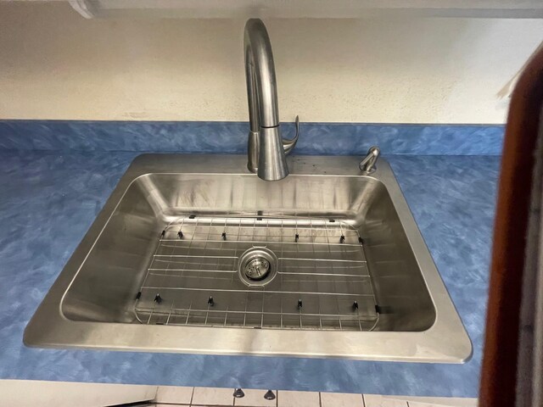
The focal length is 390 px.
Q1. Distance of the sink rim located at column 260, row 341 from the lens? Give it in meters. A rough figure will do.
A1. 0.69m

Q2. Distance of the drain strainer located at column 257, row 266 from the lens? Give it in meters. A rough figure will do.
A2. 1.00m

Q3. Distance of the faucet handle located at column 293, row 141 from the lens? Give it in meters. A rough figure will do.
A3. 0.98m

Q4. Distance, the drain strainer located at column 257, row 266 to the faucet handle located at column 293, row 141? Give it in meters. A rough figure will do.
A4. 0.34m

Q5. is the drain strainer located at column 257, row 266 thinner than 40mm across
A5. nope

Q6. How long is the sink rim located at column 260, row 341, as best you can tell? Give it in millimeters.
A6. 716mm

